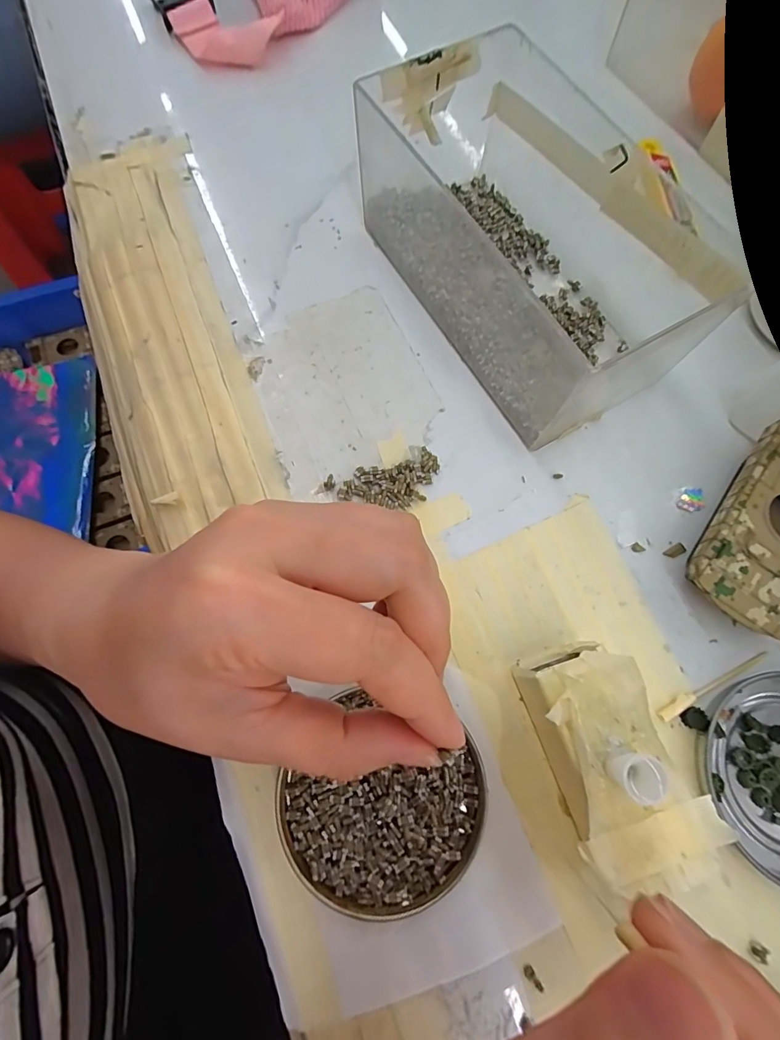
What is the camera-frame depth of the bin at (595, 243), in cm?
22.7
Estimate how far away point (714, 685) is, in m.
0.195
